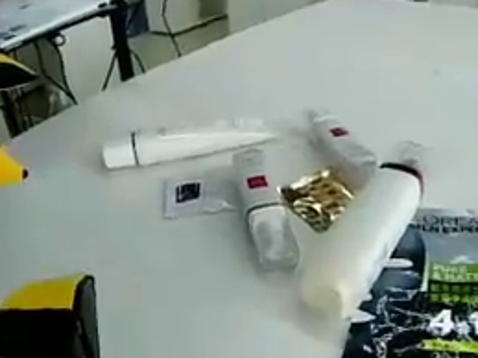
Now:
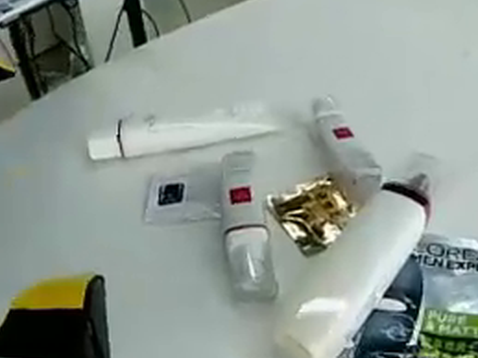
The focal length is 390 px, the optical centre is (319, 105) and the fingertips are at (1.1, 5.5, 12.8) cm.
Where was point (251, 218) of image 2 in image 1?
[270, 199]
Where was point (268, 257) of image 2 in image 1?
[288, 230]
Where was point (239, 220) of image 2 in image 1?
[258, 201]
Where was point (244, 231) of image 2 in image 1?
[265, 209]
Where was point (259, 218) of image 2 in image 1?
[276, 199]
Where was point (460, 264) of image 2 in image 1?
[454, 229]
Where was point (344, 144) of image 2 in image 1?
[341, 141]
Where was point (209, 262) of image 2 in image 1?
[231, 244]
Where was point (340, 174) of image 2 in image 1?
[340, 166]
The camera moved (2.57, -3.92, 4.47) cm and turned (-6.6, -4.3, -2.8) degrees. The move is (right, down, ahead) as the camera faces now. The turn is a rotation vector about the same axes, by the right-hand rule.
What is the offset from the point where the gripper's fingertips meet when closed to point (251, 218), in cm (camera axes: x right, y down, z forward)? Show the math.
Match in image 1: (270, 199)
Lens distortion: small
Corrected for the turn = (270, 199) rotated by (6.6, 4.3, 2.8) degrees = (297, 150)
Shift in y = 150 - 218 = -68 px
Pixels from centre = 150 - 105 = 45 px
Depth = (focal length · move down - pixels from centre · move ahead) / shift = (390 · (-3.92) - 45 · 4.47) / (-68) = (-1528.8 - 201.15) / (-68) = -1729.95 / (-68) = 25.4 cm
Right of the camera ≈ -4.6 cm
Down from the camera ≈ 7.7 cm
From the fingertips = (right, down, depth) - fingertips = (-4.6, 7.7, 25.4) - (1.1, 5.5, 12.8) = (-5.7, 2.2, 12.6) cm
Between the fingers? no
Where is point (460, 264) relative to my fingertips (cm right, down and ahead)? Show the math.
Match in image 1: (454, 229)
Lens distortion: too large to triangulate
Depth ≈ 23.4 cm
Right of the camera ≈ 9.4 cm
Down from the camera ≈ 10.7 cm
From the fingertips = (right, down, depth) - fingertips = (9.4, 10.7, 23.4) - (1.1, 5.5, 12.8) = (8.3, 5.2, 10.6) cm
Between the fingers? no
